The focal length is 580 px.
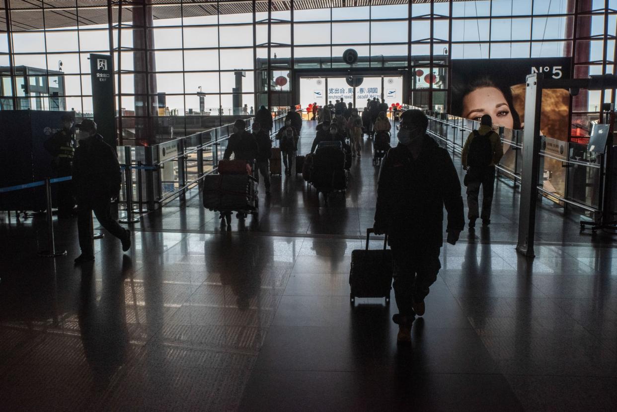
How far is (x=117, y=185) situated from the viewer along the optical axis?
268 inches

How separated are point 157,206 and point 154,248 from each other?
357cm

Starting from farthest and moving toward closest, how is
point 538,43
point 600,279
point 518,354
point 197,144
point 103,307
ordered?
point 538,43
point 197,144
point 600,279
point 103,307
point 518,354

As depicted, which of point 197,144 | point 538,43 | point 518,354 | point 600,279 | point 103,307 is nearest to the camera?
point 518,354

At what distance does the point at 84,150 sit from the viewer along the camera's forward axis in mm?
6602

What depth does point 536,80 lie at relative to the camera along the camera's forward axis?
666 centimetres

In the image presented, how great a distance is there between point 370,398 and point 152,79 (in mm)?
26029

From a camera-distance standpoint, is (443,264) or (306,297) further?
(443,264)

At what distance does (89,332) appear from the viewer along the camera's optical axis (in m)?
4.44

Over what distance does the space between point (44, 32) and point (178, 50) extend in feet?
22.2

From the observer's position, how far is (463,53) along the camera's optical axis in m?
25.0

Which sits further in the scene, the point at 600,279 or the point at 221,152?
the point at 221,152

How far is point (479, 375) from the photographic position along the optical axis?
3.65 m

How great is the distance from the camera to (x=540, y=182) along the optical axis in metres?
12.2

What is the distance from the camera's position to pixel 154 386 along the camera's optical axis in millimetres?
3475

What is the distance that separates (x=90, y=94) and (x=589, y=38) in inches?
893

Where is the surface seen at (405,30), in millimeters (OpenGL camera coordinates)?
(4318, 7797, -25641)

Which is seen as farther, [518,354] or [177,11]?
[177,11]

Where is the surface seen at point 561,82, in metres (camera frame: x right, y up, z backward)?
(2.87, 1.40, -6.54)

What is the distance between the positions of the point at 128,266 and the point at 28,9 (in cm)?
2642

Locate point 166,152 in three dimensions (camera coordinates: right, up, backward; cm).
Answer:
(-273, 103, -1108)

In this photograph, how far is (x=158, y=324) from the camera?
459 cm

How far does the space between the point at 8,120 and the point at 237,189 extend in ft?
14.6
